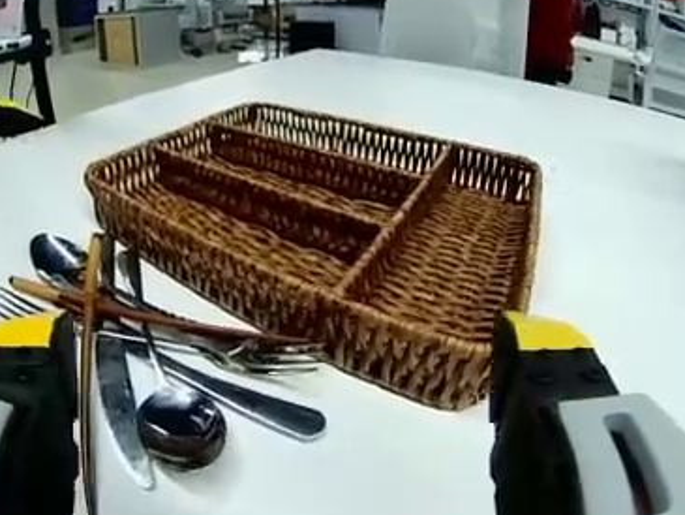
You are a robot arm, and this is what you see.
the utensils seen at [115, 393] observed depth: 19 centimetres.
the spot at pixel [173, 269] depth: 27 centimetres.
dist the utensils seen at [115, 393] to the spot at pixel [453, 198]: 33 centimetres.
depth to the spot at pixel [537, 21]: 165 centimetres.
